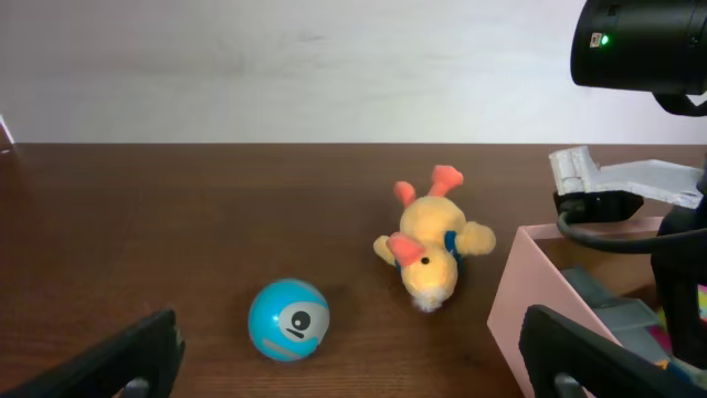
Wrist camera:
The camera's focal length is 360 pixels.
If the yellow plush duck is to end up where the blue ball is now, must it go right or left in the camera view? -> left
For someone facing the camera, would it be right to tell them the yellow plush duck is on their left compared to the blue ball? -> yes
